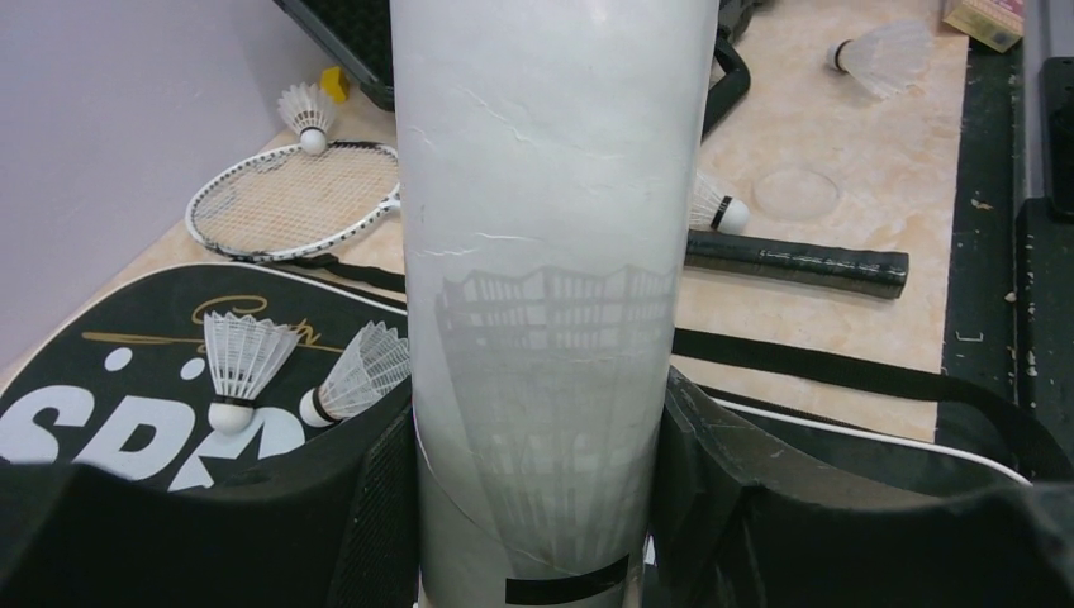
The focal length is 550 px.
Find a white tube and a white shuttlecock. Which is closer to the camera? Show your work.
White tube: at (550, 89), depth ≈ 7.6 cm
White shuttlecock: at (247, 342), depth ≈ 37.1 cm
Depths: 7.6 < 37.1
Answer: white tube
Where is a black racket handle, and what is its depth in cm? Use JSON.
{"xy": [866, 272], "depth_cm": 35.0}
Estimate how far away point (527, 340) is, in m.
0.086
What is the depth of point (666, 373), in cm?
10.3
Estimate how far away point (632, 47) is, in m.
0.076
